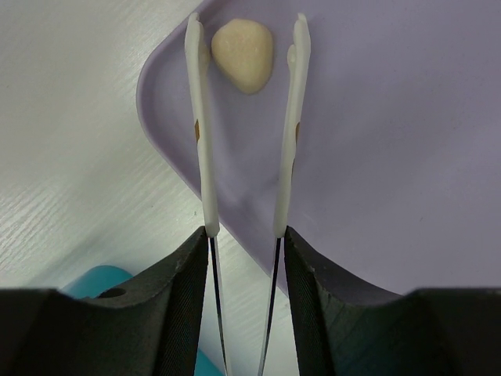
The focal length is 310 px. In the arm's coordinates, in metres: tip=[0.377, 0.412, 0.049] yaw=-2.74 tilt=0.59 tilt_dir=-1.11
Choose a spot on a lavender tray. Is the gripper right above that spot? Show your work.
Lavender tray: at (407, 133)
Where the gripper would land: (247, 210)
Offset right in the picture ≈ 0.084 m
Offset up in the picture ≈ 0.045 m
Picture right, in the arm's axes = (cos(yaw), sin(yaw)) = (cos(-2.74), sin(-2.74)) = (-0.920, -0.391)
Picture up, in the arm's axes = (-sin(yaw), cos(yaw)) = (0.391, -0.920)
Move = offset right × picture right + offset up × picture up = 0.084 × (-0.920, -0.391) + 0.045 × (0.391, -0.920) = (-0.060, -0.074) m
Target = tip + move = (0.377, 0.412) + (-0.060, -0.074) = (0.317, 0.338) m
Distance to move = √((-0.060)² + (-0.074)²) = 0.095 m
Lined up (within 0.02 m)? 0.095 ≥ 0.02, so no
